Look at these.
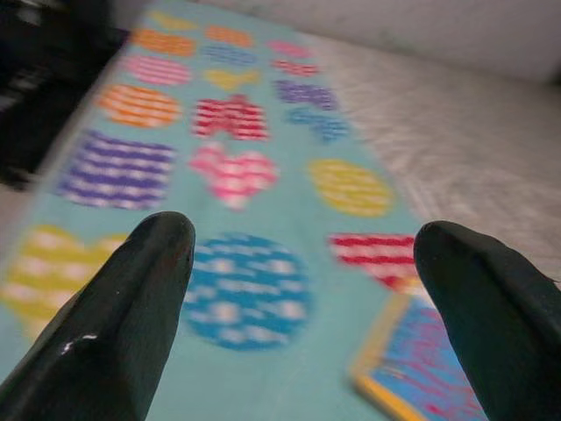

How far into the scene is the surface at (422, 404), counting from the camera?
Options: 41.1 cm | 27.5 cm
27.5 cm
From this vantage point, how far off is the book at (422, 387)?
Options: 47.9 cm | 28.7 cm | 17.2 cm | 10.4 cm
28.7 cm
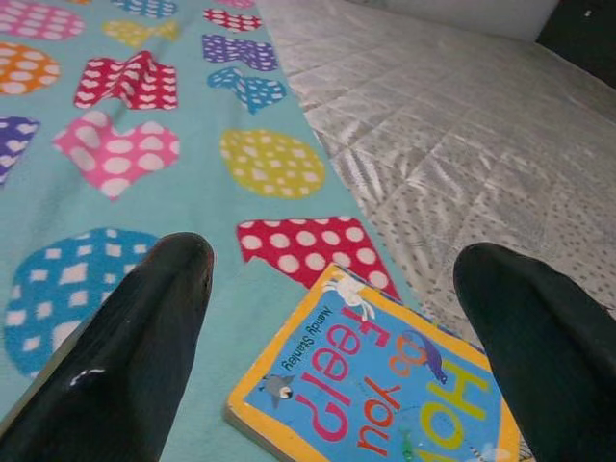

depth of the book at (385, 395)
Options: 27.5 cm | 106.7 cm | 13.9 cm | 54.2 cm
27.5 cm
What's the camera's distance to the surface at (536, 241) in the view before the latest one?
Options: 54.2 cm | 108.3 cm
54.2 cm
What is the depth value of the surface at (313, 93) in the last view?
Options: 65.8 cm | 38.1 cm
65.8 cm
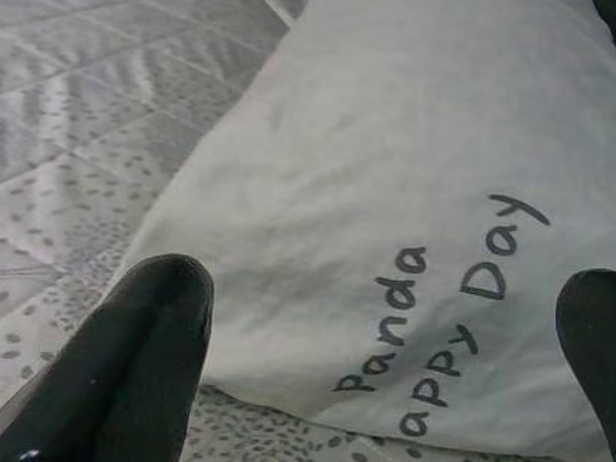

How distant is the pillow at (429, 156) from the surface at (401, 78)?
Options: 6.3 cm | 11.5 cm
6.3 cm
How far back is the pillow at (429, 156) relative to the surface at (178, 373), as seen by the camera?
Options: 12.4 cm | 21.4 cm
21.4 cm
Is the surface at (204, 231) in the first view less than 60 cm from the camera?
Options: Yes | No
Yes
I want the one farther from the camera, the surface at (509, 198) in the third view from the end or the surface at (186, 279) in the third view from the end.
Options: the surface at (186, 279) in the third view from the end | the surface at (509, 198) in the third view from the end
the surface at (509, 198) in the third view from the end
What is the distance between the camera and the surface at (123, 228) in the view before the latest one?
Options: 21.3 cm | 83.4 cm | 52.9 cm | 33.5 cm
33.5 cm
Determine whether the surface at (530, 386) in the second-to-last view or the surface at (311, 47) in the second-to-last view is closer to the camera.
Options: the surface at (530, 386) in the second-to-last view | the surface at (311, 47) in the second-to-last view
the surface at (530, 386) in the second-to-last view
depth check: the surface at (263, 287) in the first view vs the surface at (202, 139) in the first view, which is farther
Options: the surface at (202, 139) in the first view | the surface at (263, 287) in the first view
the surface at (202, 139) in the first view
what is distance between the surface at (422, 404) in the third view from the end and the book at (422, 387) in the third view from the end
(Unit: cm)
1.5 cm
